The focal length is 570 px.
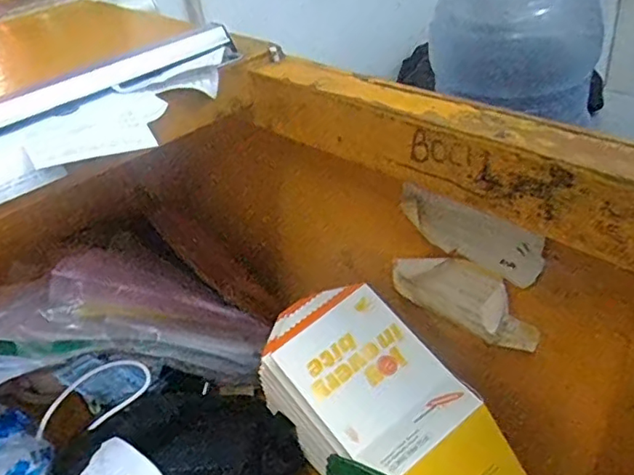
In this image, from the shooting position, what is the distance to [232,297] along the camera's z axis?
690 mm

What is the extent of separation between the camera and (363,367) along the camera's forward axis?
0.48 meters

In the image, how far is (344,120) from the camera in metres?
0.42

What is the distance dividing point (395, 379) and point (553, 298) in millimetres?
147

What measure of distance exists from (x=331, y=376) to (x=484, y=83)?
1.922 feet

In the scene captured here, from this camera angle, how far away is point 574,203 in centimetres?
30.8

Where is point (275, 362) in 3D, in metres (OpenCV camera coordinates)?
(-0.035, 0.106, 0.485)

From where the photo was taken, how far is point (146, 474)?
52.3 centimetres

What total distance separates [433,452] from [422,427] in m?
0.02

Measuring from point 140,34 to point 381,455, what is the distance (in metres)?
0.64

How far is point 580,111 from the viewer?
916 mm

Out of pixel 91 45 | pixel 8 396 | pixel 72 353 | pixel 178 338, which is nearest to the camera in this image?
pixel 72 353

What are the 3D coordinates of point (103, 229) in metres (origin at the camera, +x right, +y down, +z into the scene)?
(-0.268, -0.010, 0.719)

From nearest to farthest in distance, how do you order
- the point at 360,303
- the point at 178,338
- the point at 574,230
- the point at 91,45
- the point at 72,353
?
the point at 574,230, the point at 360,303, the point at 72,353, the point at 178,338, the point at 91,45

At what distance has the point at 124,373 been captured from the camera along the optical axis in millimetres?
601

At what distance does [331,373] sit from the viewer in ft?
1.57

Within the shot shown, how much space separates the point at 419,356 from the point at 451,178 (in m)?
0.18

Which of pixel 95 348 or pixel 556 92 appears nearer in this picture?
pixel 95 348

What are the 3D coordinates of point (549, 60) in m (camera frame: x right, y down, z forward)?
(0.333, -0.254, 0.821)

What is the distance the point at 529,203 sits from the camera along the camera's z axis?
33.0 centimetres

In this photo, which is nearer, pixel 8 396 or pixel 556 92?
pixel 8 396

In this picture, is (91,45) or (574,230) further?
(91,45)

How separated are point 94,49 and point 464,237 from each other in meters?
0.61
